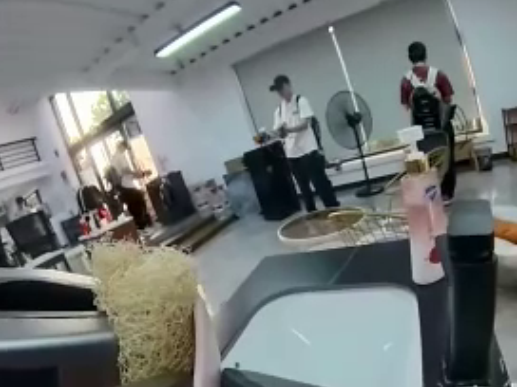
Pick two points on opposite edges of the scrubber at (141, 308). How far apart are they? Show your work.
Real size ≈ 3.5 cm
Endpoints: (106, 314), (196, 299)
Apparent size = sqrt((196 - 106)^2 + (314 - 299)^2) = 91 px
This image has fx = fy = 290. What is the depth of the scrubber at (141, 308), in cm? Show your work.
Distance from the camera = focal length * real size / apparent size = 290 * 3.5 / 91 = 11.2 cm
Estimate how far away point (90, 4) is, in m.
2.190
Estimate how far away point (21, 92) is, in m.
2.854
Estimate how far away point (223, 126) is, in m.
4.945
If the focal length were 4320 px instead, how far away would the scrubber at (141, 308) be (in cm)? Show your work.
Distance from the camera = focal length * real size / apparent size = 4320 * 3.5 / 91 = 166.2 cm
